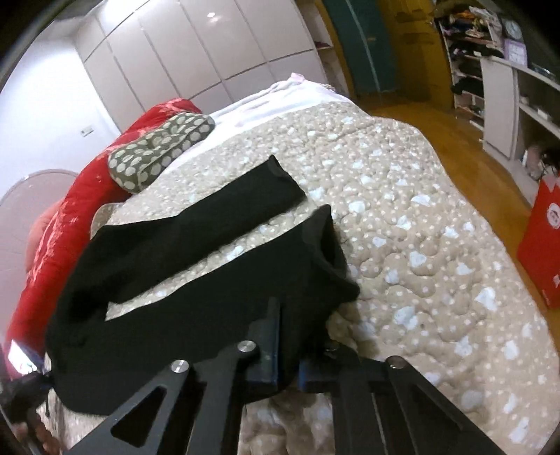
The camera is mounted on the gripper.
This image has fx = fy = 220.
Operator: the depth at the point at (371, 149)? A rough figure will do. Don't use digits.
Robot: two hundred nineteen millimetres
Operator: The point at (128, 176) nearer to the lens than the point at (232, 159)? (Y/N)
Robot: N
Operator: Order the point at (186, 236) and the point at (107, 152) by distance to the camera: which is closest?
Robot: the point at (186, 236)
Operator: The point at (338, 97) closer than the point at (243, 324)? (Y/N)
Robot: N
